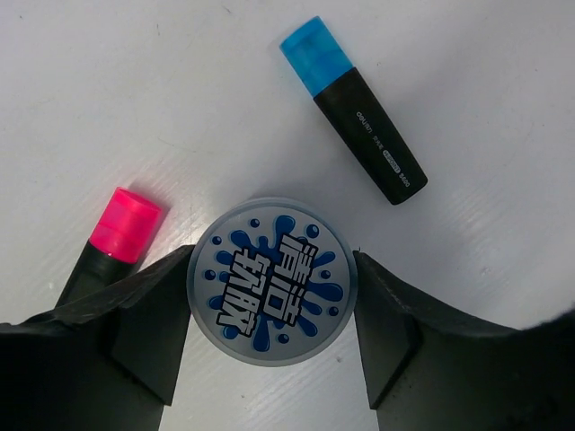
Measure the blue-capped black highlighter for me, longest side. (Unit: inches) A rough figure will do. Roughly 4 in
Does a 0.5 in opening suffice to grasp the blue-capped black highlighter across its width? No
